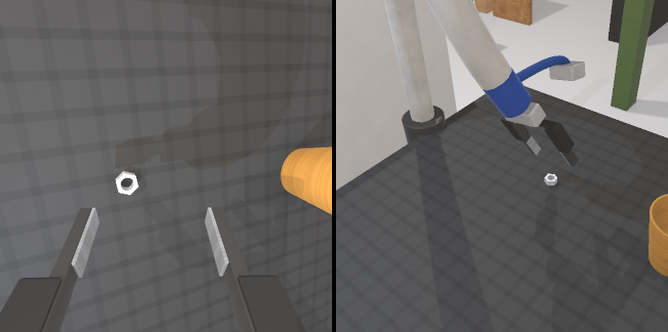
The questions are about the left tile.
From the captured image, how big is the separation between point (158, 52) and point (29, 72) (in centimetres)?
11.2

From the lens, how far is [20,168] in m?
0.15

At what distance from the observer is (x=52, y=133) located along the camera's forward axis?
14.8cm

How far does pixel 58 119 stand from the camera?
0.15 meters

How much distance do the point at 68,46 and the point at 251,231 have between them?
0.29 metres

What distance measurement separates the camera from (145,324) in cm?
21.9

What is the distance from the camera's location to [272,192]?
242 millimetres

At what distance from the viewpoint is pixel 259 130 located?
0.710 feet

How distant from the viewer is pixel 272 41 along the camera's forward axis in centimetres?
19.8

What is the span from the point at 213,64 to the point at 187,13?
54 millimetres

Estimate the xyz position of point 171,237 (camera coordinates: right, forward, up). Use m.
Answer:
(0.006, 0.207, -0.081)

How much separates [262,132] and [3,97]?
0.26m

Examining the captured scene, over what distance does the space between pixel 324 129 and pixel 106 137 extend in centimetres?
28.8

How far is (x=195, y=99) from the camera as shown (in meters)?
0.18

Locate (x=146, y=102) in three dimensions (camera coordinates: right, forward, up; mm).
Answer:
(-19, 168, 62)

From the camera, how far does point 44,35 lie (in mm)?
132

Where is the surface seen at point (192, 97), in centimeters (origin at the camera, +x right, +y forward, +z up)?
(2.7, 18.1, 7.3)
